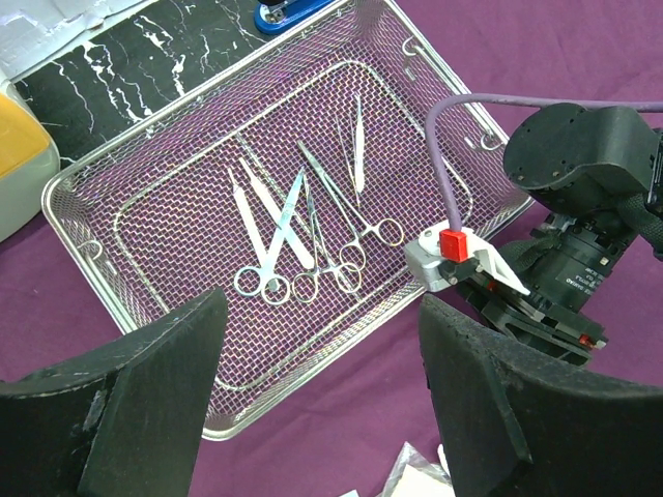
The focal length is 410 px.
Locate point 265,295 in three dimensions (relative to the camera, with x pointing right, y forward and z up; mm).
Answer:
(-53, 376, -41)

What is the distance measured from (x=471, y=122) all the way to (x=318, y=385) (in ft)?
0.911

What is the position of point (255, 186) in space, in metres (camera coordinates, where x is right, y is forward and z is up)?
(-0.066, 0.394, 0.062)

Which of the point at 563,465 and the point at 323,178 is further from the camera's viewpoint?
the point at 323,178

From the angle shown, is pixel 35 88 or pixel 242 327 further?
pixel 35 88

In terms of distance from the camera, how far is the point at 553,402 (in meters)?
0.061

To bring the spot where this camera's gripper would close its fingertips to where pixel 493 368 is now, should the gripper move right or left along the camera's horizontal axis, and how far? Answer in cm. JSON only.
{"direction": "right", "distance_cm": 3.7}

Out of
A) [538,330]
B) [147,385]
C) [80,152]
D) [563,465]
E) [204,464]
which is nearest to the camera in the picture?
[563,465]

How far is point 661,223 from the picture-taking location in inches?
9.68

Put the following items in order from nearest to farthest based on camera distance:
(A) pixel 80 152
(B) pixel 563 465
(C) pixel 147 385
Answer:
(B) pixel 563 465 < (C) pixel 147 385 < (A) pixel 80 152

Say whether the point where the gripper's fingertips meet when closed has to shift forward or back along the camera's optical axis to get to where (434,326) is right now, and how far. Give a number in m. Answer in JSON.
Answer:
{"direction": "back", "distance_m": 0.023}

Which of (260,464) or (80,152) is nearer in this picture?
(260,464)

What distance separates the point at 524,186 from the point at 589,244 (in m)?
0.071

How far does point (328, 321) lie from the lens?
0.383m

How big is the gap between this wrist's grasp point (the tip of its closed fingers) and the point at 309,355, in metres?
0.239

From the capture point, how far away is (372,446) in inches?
14.52

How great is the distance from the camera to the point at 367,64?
1.391ft

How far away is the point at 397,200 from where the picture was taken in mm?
402

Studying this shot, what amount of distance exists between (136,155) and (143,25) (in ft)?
0.533

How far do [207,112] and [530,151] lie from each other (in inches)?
10.86

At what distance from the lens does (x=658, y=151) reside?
0.788 feet

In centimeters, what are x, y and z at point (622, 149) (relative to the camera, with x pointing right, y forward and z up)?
(16.7, 22.5, 5.7)

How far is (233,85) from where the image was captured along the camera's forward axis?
368mm

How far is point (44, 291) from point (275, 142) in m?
0.258

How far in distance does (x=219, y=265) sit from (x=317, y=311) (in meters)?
0.103

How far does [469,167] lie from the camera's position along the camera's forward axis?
41.2 cm

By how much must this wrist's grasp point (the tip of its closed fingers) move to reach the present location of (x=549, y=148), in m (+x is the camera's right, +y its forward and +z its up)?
(0.143, 0.103, 0.083)
